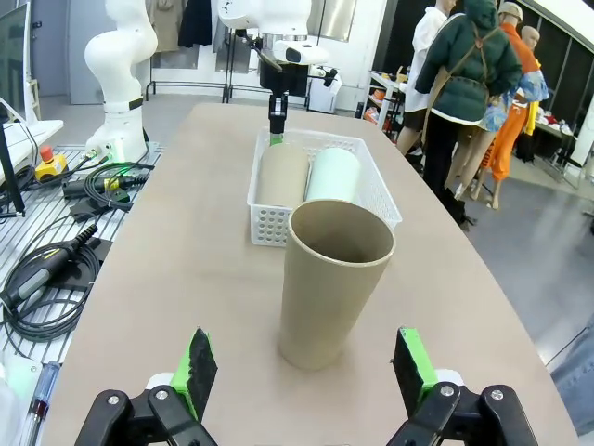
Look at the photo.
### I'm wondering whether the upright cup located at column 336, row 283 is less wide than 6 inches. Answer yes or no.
yes

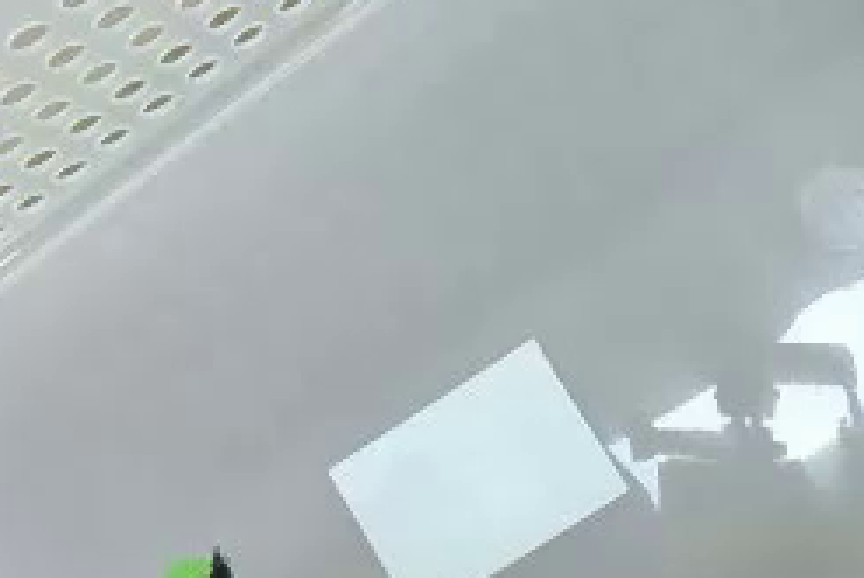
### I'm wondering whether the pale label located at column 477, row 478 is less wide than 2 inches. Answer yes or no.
yes

